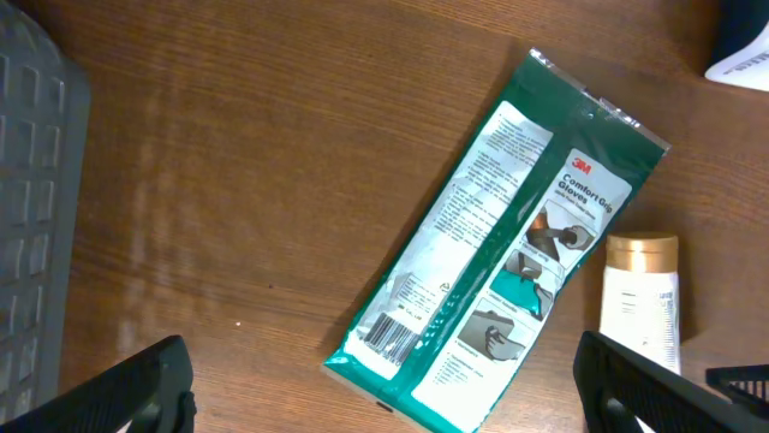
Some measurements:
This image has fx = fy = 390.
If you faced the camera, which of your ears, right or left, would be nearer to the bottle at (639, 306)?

Left

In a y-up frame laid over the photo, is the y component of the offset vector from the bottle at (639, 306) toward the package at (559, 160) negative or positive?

Positive

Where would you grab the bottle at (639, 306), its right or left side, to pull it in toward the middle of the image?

Left

